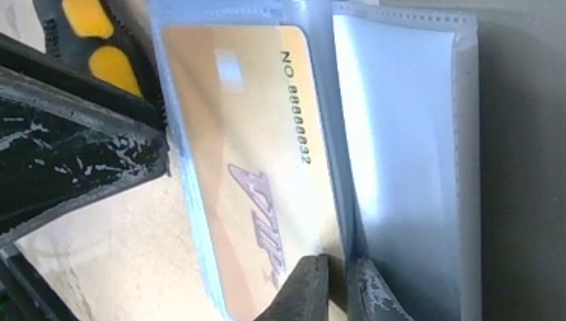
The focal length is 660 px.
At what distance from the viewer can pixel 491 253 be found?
4.55 inches

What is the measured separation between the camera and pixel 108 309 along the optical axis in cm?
35.1

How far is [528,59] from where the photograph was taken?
0.10 meters

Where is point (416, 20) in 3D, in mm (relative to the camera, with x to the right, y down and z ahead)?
(21, -22, 102)

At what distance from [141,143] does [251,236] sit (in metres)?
0.04

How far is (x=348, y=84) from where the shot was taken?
121mm

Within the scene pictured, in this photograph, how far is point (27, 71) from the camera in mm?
169

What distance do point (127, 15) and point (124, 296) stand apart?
15.0cm

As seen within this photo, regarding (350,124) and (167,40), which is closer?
(350,124)

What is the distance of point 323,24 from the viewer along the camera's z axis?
4.84 inches

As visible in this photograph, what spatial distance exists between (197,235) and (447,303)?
3.79 inches

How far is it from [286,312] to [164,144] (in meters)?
0.09

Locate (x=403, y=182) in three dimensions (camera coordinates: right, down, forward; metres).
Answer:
(0.021, 0.004, 0.115)

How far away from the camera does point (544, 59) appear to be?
95mm

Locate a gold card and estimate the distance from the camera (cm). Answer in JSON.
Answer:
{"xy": [248, 153], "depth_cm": 15.5}

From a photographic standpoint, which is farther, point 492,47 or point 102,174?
point 102,174

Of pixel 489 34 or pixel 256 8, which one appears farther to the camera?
pixel 256 8

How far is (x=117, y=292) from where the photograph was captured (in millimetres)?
330
